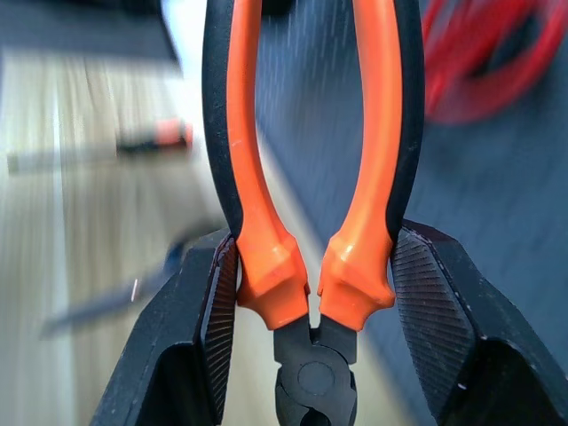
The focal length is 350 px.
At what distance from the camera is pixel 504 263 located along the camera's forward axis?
22.0 cm

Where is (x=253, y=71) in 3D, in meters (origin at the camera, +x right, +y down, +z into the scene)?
(-0.006, -0.035, 0.087)

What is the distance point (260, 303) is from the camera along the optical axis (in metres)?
0.09

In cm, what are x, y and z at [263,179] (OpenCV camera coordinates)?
(-0.4, -0.8, 9.2)

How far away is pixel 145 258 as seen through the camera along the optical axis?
1.015 ft

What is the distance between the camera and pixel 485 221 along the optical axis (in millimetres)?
227

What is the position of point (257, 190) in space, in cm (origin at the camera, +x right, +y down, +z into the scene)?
(-0.5, -0.5, 8.8)

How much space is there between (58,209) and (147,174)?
0.09 m

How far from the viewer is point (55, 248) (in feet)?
0.96

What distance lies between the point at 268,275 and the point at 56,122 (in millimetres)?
407

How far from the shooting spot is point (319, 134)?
15.03 inches

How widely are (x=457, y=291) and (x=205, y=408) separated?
5.3 centimetres

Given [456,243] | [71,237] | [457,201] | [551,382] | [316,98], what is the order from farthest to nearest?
[316,98] → [71,237] → [457,201] → [456,243] → [551,382]

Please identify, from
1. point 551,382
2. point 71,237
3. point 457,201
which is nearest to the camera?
point 551,382

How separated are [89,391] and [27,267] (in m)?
0.11

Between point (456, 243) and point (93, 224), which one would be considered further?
point (93, 224)

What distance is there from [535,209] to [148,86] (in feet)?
1.55

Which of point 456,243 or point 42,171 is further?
point 42,171

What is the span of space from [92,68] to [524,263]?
0.54m

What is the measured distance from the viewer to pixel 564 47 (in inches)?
7.05

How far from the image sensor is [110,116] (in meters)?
0.42

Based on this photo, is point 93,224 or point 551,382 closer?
point 551,382

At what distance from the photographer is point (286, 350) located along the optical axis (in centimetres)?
9.3
